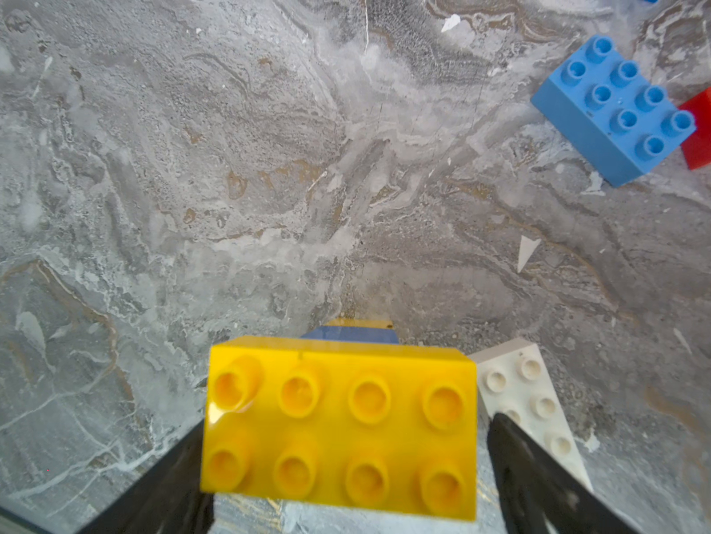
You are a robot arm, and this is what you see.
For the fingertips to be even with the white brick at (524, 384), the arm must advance 1.4 in.
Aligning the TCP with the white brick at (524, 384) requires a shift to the right.
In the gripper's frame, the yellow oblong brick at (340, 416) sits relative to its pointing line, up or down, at 1.3 in up.
